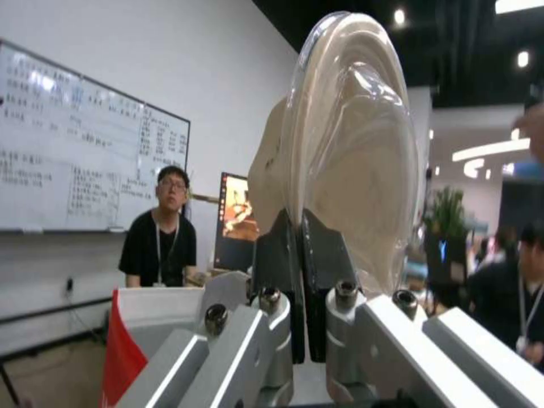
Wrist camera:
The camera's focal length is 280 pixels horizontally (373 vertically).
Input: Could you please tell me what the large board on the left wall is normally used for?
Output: It is a whiteboard, normally used for writing notes and sharing ideas.
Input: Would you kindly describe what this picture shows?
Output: A robot gripper holds a beige item in shiny clear plastic in an indoor workspace, with a whiteboard on the wall, a screen and people in the background.
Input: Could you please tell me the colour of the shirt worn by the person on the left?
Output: The person on the left is wearing a black shirt.
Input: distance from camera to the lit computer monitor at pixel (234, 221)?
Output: 1.16 metres.
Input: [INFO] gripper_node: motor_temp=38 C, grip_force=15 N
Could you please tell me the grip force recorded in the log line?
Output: The recorded grip force is 15 N.
